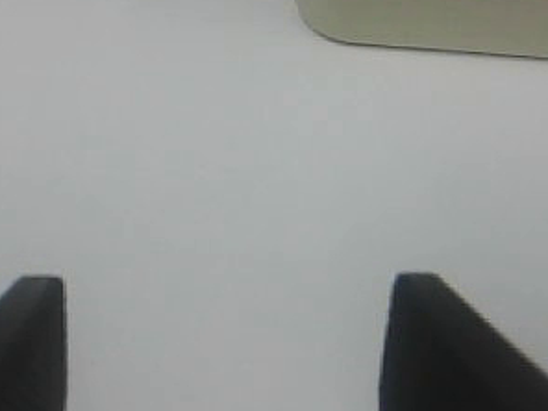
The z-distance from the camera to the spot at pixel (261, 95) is 16.8 inches.
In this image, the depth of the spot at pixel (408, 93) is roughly 17.0 inches.
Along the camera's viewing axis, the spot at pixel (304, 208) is 15.5 inches out.
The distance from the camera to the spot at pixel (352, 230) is 15.3 inches.
